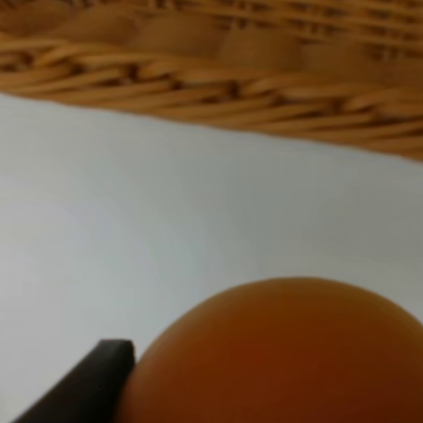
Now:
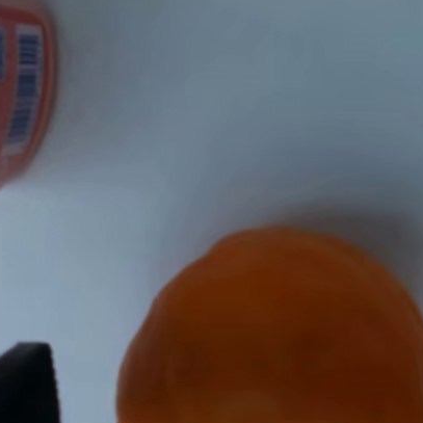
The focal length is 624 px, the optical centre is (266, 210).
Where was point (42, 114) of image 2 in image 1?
out of view
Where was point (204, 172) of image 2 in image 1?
out of view
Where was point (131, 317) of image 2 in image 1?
out of view
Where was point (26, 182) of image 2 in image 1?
out of view
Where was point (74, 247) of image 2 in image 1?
out of view
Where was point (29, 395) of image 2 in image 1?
on the gripper
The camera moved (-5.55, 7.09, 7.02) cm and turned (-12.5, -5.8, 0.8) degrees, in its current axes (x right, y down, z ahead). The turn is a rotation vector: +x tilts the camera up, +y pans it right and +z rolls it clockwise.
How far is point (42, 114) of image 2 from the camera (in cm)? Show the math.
Match in image 1: out of view, so can't triangulate
Depth ≈ 15.7 cm
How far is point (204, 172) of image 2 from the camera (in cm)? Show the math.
Match in image 1: out of view, so can't triangulate
Depth ≈ 16.7 cm
